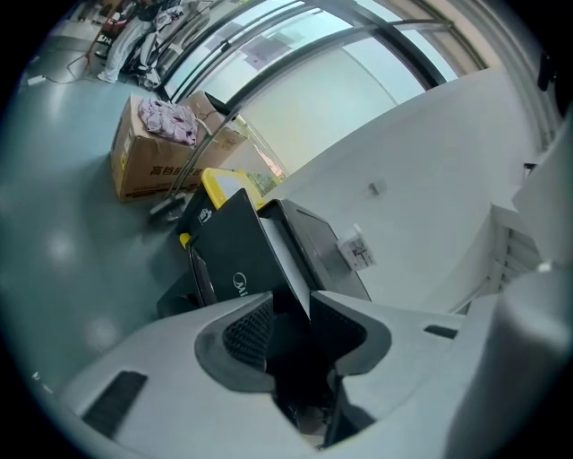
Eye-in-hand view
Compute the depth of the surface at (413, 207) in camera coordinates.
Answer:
~70.2 centimeters
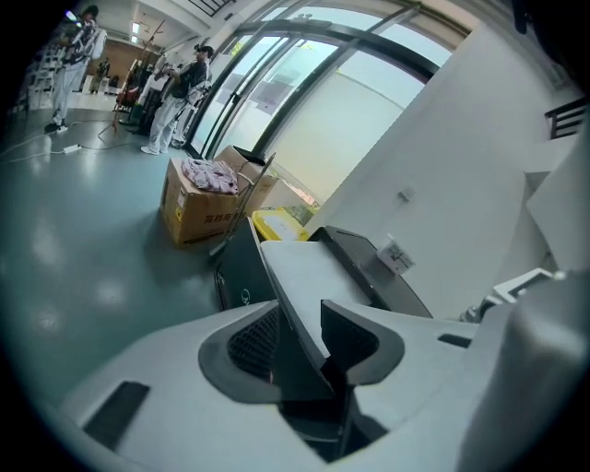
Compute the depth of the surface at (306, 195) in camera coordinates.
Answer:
~130.5 centimeters
